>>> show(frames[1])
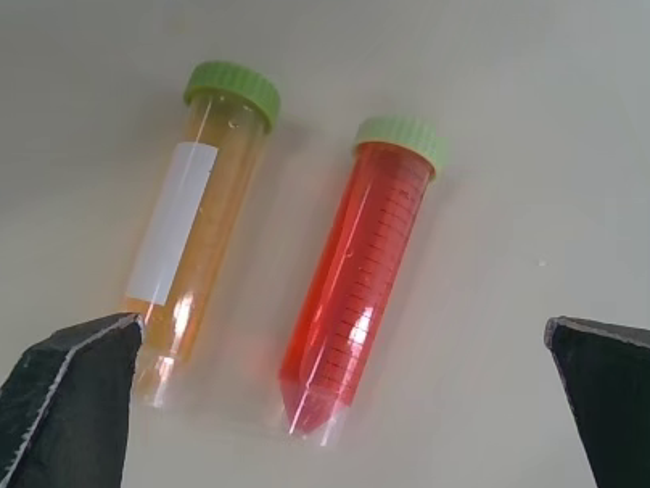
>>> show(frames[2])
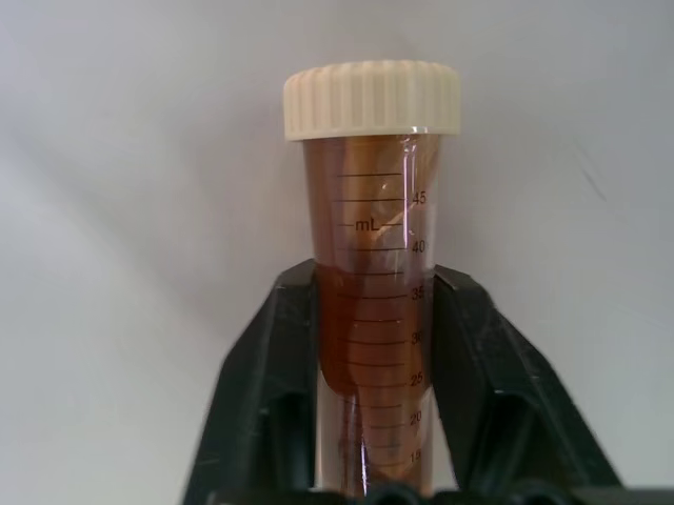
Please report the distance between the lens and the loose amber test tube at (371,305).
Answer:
3.2 inches
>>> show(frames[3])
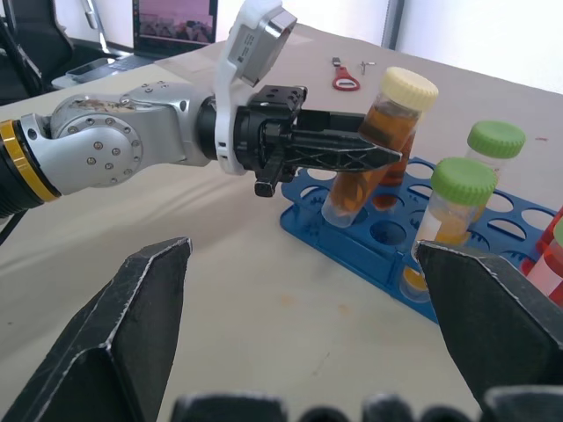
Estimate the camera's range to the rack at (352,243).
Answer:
11.0 inches
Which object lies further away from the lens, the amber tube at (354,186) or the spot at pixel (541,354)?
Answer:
The amber tube at (354,186)
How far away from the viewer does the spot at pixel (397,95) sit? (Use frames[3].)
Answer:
8.5 inches
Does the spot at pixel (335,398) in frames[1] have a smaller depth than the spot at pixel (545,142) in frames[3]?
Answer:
Yes
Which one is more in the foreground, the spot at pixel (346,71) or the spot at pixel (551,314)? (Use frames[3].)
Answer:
The spot at pixel (551,314)
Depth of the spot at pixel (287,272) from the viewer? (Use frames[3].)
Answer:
11.6 inches
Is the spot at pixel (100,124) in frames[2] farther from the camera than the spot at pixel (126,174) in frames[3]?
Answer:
No
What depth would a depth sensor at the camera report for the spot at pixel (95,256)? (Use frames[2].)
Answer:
4.0 inches
